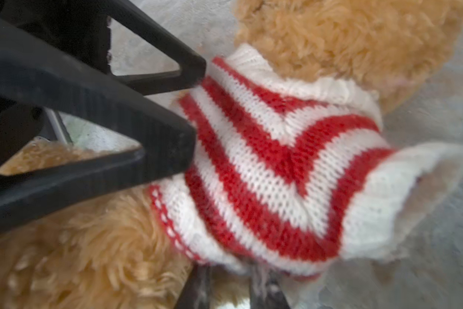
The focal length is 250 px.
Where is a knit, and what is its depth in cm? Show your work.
Pixel: (297, 192)
Opposite edges: (274, 268), (340, 79)
Size in pixels = sqrt((340 - 274)^2 + (268 - 79)^2) = 200 px
Actual size ≈ 6.9 cm
Depth = focal length * actual size / size in pixels = 250 * 6.9 / 200 = 8.6 cm
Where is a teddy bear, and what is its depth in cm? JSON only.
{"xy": [355, 9], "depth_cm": 10.2}
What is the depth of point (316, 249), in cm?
7.9
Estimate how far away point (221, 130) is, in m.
0.099
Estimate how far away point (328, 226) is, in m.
0.077
